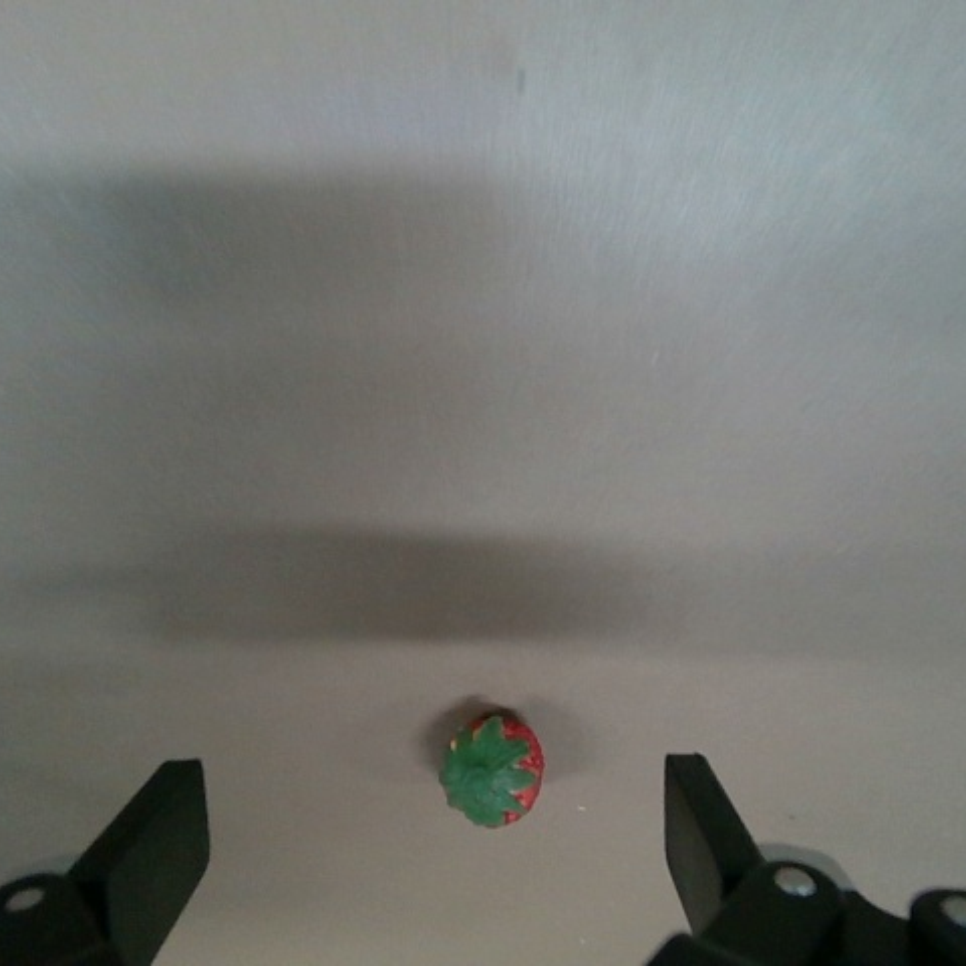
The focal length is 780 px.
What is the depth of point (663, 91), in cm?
17.9
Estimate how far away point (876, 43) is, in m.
0.175
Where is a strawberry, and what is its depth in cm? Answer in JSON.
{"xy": [494, 763], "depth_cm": 22.3}
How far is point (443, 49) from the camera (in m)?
0.176
